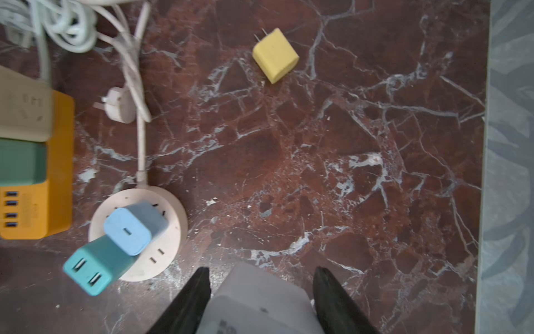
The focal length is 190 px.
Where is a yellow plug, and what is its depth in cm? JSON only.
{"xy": [275, 56], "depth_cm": 23.1}
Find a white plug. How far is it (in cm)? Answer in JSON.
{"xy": [119, 105], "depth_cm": 21.0}
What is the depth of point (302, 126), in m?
0.262
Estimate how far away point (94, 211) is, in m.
0.242
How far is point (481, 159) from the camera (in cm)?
28.5
